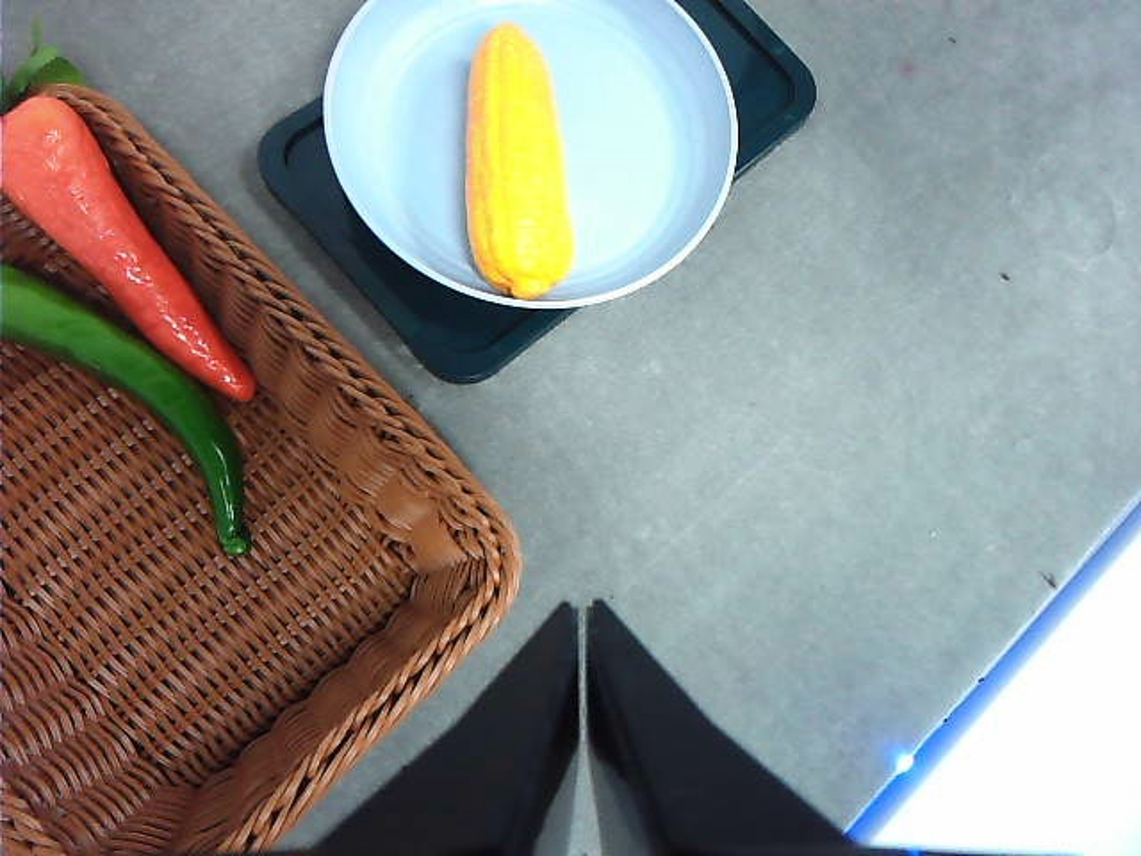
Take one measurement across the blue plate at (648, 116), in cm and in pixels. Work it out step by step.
Physical span ≈ 19.5 cm
Opposite edges: (330, 154), (735, 154)
Span in the image = 735 − 330 = 405 px
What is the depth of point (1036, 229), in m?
0.46
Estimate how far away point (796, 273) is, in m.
0.43
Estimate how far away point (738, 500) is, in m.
0.40
